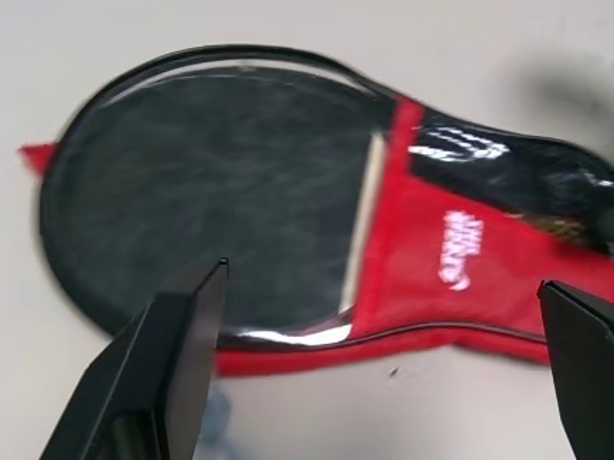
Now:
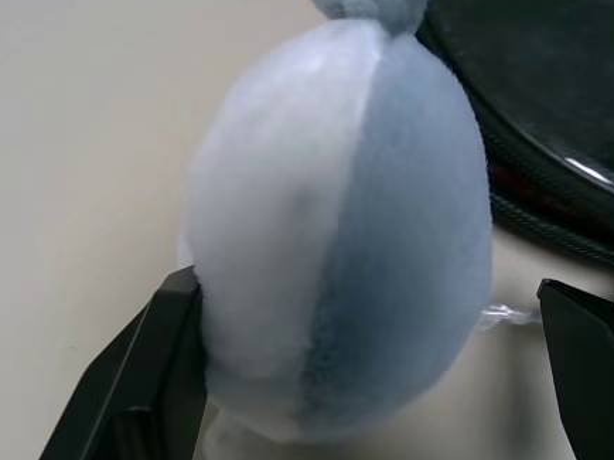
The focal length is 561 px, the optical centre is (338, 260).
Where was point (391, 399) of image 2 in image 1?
out of view
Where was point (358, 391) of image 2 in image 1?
out of view
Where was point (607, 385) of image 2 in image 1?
on the gripper
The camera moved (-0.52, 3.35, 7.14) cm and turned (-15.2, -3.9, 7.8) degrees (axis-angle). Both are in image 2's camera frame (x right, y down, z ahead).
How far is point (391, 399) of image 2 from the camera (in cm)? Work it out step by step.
In image 1: out of view, so can't triangulate
Estimated depth ≈ 11.2 cm
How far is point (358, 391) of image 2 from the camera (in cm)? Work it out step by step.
In image 1: out of view, so can't triangulate
Estimated depth ≈ 10.7 cm
